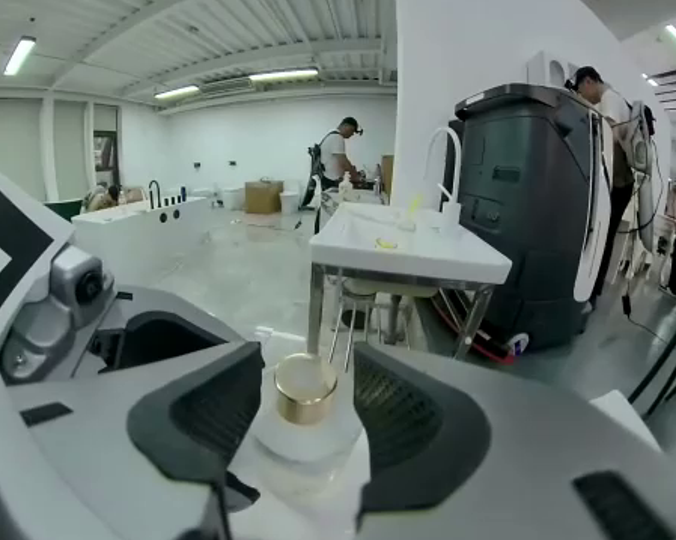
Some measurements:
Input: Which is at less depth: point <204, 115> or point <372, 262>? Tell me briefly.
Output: Point <372, 262> is the nearer one.
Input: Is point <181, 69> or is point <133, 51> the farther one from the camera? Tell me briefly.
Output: I'd go with point <181, 69>.
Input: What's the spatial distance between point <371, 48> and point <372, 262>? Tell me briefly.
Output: That's roughly 11.7ft.
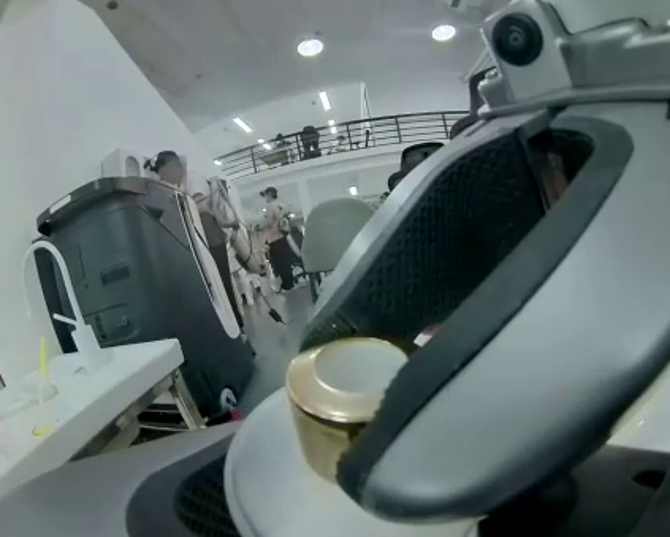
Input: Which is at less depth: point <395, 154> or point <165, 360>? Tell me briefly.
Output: Point <165, 360> is the nearer one.
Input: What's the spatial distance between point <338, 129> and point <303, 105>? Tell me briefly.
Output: That's roughly 3.7ft.
